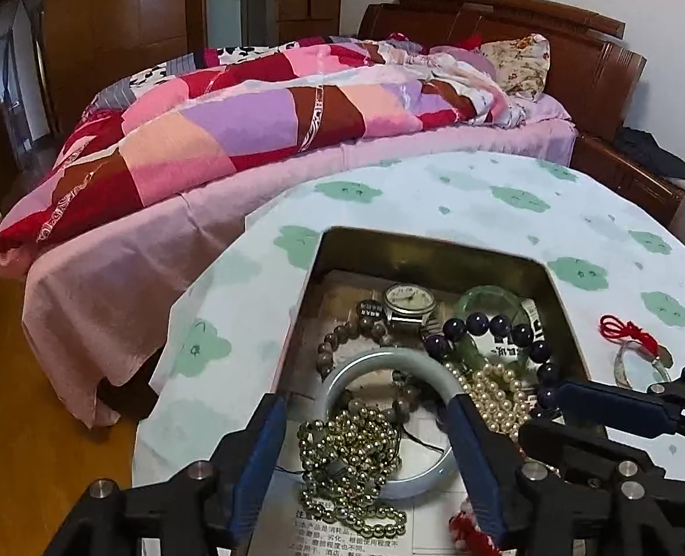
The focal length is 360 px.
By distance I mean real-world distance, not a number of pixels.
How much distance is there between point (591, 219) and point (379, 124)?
2.147 ft

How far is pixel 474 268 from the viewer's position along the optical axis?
22.3 centimetres

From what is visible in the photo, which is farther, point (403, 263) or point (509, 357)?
point (403, 263)

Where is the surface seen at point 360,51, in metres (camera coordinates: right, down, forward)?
(0.055, -0.885, 1.175)

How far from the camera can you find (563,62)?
3.868 feet

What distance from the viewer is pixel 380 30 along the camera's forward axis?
83.96 inches

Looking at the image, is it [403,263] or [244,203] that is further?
[244,203]

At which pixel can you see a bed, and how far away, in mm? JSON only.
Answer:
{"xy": [304, 109], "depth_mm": 769}

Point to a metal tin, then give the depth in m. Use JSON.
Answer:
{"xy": [419, 250], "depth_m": 0.224}

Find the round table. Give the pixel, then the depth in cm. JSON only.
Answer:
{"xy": [505, 195], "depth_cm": 35.4}

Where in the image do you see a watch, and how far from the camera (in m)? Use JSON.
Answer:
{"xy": [407, 302], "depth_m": 0.212}

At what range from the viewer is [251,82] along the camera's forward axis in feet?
2.838

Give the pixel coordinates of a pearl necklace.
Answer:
[500, 397]

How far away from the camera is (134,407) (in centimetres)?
78.9

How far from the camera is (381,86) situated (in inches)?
37.22

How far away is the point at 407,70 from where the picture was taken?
1125 mm

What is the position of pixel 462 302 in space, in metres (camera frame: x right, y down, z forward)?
(0.076, 0.015, 0.215)

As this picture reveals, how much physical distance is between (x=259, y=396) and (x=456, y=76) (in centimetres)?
135.2

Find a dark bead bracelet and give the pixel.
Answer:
(494, 325)

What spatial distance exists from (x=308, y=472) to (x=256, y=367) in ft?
0.240

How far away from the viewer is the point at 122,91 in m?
1.217

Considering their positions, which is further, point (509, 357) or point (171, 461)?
point (509, 357)

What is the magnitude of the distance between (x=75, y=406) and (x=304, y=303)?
32.56 inches
